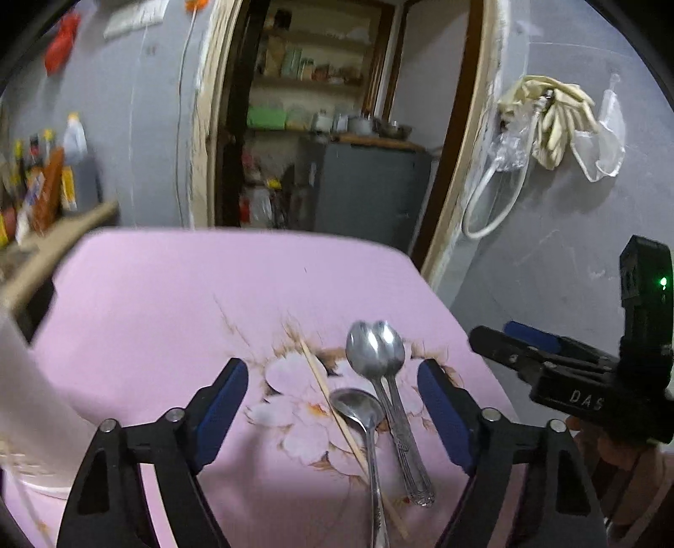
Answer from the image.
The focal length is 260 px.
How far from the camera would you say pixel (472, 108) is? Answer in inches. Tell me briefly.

Pixel (472, 108) sits about 20.9 inches away.

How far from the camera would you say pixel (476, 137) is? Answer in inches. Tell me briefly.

Pixel (476, 137) sits about 21.8 inches away.

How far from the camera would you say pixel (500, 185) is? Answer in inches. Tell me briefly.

Pixel (500, 185) sits about 24.1 inches away.

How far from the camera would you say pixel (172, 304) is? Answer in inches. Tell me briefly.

Pixel (172, 304) sits about 9.0 inches away.

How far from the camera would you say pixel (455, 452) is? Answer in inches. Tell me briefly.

Pixel (455, 452) sits about 2.7 inches away.

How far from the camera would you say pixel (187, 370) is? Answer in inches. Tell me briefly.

Pixel (187, 370) sits about 7.1 inches away.

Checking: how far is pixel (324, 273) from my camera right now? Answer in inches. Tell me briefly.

Around 12.4 inches.

